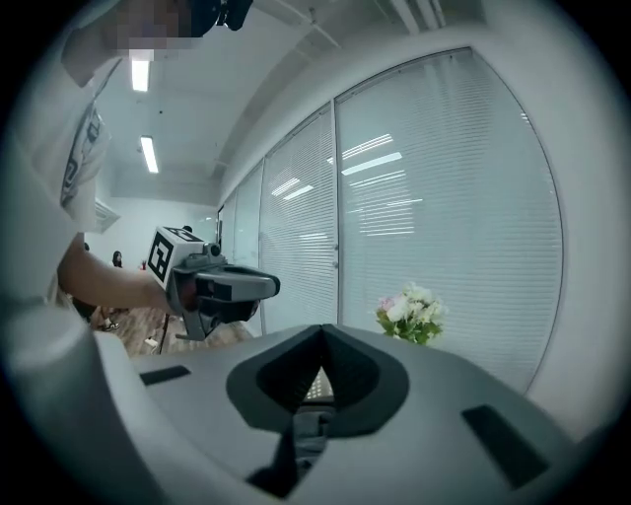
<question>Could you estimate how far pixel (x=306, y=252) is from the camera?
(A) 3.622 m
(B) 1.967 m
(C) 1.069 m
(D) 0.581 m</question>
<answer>C</answer>
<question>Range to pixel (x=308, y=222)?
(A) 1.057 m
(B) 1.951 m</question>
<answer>A</answer>
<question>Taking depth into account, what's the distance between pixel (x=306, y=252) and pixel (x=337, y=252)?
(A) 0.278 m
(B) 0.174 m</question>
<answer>A</answer>
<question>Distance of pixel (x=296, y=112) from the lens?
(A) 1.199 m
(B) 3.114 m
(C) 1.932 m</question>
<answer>A</answer>
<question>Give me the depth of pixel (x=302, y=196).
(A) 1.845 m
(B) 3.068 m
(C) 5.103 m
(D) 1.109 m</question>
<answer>D</answer>
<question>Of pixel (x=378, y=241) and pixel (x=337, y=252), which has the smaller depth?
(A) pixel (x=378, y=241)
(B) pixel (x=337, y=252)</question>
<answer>A</answer>
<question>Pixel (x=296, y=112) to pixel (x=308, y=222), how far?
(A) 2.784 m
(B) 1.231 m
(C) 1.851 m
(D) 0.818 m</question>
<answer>B</answer>
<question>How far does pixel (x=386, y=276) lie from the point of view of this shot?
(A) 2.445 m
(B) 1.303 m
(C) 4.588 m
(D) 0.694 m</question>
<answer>D</answer>
